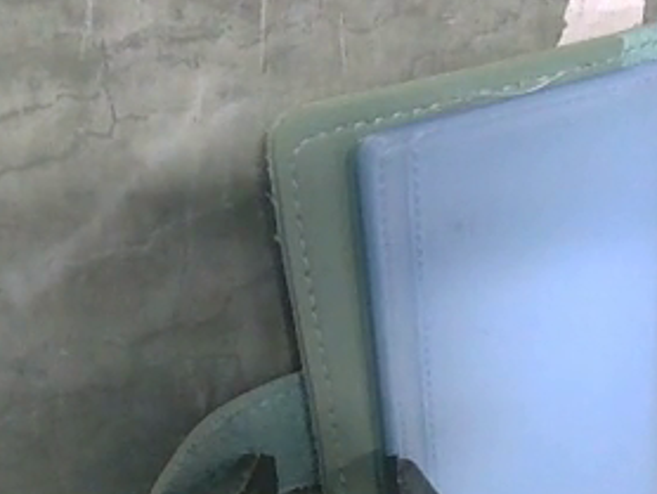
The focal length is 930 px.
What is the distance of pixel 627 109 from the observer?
0.149m

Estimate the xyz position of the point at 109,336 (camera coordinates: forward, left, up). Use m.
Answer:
(0.134, 0.031, -0.013)

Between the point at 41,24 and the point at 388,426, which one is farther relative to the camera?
the point at 388,426

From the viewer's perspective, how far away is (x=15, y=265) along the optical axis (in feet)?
0.413

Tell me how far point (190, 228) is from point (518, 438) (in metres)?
0.070

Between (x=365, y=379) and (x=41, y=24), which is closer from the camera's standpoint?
(x=41, y=24)

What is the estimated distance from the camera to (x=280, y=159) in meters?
0.136

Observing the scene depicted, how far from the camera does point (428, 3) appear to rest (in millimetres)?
138

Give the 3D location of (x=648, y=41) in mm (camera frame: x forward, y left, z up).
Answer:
(154, -52, 33)

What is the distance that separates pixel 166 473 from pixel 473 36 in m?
0.082

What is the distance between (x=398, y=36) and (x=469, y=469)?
0.241 feet

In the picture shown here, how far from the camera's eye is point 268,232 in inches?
5.47

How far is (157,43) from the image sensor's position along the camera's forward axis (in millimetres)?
125

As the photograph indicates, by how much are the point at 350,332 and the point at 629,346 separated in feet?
0.178

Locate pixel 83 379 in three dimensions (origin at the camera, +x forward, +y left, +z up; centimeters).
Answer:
(13.4, 3.5, -1.9)

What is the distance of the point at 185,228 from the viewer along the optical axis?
0.439 feet

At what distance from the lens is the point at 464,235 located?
0.144 meters

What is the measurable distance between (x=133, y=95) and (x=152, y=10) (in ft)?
0.036

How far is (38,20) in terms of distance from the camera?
119mm
